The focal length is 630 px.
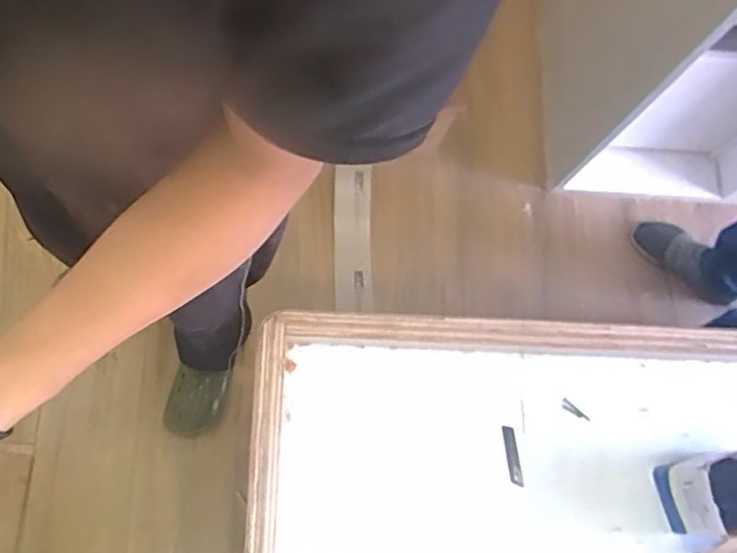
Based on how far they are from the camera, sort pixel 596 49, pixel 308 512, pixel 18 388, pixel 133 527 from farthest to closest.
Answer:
pixel 596 49, pixel 133 527, pixel 308 512, pixel 18 388

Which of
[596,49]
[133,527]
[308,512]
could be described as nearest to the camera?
[308,512]

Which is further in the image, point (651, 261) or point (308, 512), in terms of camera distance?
point (651, 261)

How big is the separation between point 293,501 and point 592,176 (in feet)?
3.36

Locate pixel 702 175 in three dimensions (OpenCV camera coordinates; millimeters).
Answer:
(734, -217, 1551)

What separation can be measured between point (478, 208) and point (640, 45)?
1.370 feet

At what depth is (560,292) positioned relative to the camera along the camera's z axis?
1.42 m

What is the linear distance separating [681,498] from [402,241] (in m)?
0.73

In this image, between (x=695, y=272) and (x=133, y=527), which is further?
(x=695, y=272)

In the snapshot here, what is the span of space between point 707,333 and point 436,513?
44.3 cm

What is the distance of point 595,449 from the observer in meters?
0.91

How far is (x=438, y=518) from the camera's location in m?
0.85

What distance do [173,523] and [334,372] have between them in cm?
52.8

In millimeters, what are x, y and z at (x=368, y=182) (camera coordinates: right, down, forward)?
(-7, -199, 1401)

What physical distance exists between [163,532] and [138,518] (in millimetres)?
55

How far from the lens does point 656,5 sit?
4.073ft

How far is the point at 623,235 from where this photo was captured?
148.7 centimetres

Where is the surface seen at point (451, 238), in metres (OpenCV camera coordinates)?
(0.174, -0.079, 1.435)

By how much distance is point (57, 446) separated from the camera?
1129 mm

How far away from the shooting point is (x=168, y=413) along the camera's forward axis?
3.940ft

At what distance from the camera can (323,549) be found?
81.2cm

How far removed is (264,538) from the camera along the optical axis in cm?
77.2

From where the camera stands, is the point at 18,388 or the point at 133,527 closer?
the point at 18,388
